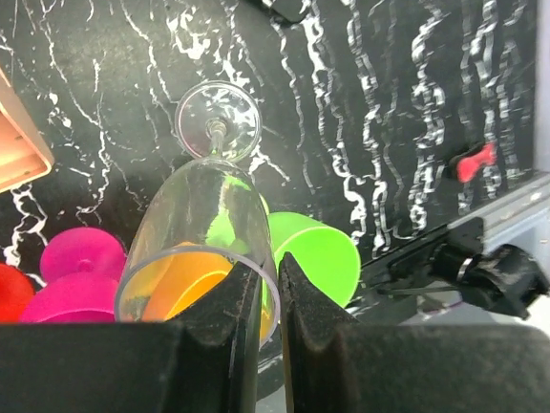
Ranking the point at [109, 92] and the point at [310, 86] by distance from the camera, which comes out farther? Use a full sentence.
Looking at the point at [109, 92] and the point at [310, 86], the one further back is the point at [310, 86].
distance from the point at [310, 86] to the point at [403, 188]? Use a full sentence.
Taking depth into account, the point at [310, 86] and the point at [403, 188] are 0.204 metres apart.
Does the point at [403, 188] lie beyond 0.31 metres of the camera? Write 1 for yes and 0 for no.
1
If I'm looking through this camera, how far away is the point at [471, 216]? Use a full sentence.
Looking through the camera, the point at [471, 216] is about 0.603 metres away.
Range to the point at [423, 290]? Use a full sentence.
From the viewpoint of this photo, the point at [423, 290] is 0.533 metres away.
